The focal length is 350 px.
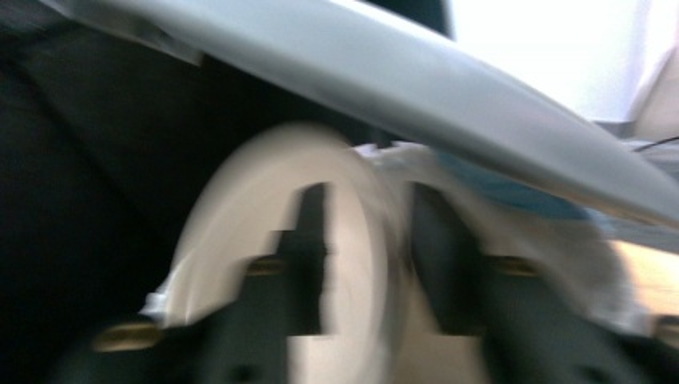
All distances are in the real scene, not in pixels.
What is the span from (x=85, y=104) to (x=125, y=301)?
2.082 feet

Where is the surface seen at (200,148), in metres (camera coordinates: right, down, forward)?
(-0.486, -0.159, 1.230)

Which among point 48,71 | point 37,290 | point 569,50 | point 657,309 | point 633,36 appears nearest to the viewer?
point 657,309

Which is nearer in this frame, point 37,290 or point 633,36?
point 37,290

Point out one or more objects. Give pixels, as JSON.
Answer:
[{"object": "blurred bowl", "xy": [265, 232]}]

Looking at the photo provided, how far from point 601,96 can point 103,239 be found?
1.972 m

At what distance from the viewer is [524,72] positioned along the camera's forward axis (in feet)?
5.286

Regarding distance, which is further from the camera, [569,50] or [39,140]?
[569,50]

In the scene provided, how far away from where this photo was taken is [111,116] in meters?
1.015

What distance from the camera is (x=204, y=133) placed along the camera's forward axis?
4.026 ft

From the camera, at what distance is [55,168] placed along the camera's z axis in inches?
37.28

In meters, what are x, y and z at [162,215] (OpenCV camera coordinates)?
(-0.598, 0.076, 1.180)

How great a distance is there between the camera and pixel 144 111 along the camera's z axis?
1074 millimetres

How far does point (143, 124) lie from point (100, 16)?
1171mm

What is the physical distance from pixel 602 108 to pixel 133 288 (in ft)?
6.520

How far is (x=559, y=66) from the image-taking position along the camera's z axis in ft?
4.936

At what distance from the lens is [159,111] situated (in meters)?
1.104

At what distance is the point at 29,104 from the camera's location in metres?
0.885
